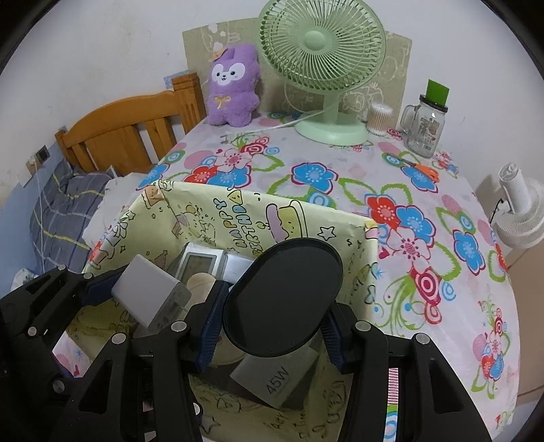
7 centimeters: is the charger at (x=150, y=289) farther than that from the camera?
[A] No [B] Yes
B

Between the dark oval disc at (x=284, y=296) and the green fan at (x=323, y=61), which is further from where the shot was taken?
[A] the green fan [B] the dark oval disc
A

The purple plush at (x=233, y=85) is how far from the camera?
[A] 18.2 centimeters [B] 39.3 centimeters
B

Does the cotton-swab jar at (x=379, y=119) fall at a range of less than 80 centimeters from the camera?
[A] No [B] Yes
B

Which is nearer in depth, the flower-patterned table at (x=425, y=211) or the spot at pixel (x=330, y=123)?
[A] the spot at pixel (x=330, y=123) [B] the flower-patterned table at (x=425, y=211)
B

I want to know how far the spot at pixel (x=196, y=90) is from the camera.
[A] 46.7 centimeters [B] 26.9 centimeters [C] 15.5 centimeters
A

